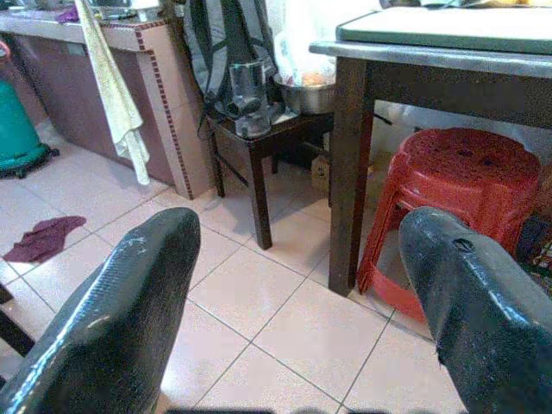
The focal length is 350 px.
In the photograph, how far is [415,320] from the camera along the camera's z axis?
93.7cm

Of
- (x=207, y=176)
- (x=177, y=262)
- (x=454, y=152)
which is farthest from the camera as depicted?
(x=207, y=176)

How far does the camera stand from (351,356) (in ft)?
2.831

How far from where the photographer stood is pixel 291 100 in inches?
42.11

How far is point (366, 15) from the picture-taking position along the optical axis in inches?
28.66

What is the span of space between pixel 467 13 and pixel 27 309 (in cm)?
133.0

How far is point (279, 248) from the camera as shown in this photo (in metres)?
1.166

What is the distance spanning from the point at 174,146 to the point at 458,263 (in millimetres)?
1309

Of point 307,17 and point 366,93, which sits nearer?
point 366,93

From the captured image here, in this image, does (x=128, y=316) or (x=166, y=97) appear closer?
(x=128, y=316)

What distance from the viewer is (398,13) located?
2.402 ft

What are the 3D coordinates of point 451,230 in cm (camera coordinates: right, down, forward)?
(3.9, 0.6, 8.0)

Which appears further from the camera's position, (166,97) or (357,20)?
(166,97)

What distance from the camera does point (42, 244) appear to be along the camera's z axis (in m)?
1.236

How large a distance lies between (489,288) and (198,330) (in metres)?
0.968

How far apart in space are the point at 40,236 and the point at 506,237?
1449 mm

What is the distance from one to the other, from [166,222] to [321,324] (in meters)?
0.918

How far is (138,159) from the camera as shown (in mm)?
1377

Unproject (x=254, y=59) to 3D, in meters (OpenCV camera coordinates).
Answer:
(-0.079, -0.473, 1.138)

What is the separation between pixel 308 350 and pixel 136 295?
2.942 feet

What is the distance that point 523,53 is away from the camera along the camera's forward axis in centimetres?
51.0

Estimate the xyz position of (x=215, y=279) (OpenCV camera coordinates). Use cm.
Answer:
(-19.6, 22.4, 107.6)

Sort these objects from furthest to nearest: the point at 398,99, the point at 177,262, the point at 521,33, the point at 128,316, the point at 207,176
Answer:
the point at 207,176 → the point at 398,99 → the point at 521,33 → the point at 177,262 → the point at 128,316
